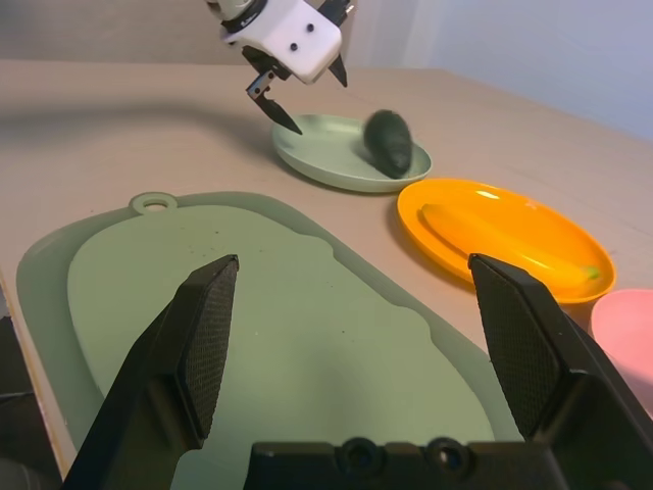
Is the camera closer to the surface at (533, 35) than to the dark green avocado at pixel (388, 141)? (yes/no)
no

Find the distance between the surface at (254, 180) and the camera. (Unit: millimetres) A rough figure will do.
374mm

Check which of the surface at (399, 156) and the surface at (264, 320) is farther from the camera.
the surface at (399, 156)

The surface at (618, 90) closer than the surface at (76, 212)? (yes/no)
no

